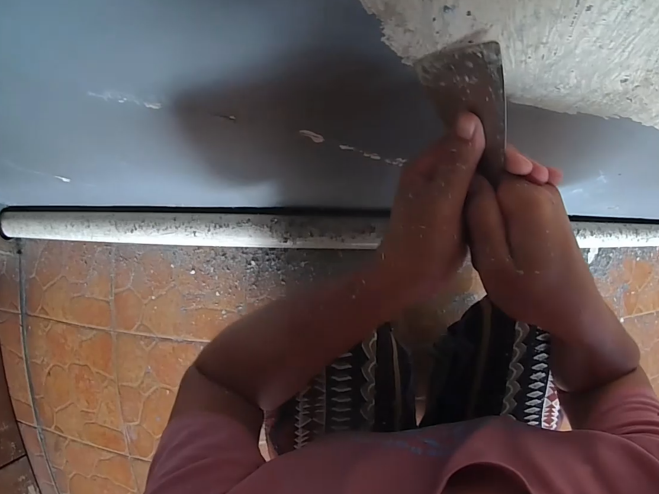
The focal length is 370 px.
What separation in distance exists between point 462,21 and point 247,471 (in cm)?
29.5

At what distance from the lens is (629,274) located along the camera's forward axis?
695mm

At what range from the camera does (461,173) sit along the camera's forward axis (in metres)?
0.19

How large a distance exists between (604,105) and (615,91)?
25 mm

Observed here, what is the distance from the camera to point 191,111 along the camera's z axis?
258mm

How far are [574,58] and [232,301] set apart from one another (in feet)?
2.11

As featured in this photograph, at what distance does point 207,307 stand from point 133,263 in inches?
7.16

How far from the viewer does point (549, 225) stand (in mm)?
171

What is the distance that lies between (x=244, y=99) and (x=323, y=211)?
15.74 inches

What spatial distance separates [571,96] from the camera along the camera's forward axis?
207mm

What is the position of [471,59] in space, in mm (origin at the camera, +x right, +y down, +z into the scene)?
(75, -101, 166)

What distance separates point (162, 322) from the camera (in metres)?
0.65

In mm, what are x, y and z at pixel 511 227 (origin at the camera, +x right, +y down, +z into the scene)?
(100, -10, 184)

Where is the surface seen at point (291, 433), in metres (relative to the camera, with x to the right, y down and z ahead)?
(-0.042, 0.191, 0.336)

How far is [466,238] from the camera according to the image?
20.3cm

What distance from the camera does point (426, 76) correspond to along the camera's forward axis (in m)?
0.20

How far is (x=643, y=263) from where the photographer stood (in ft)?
2.28
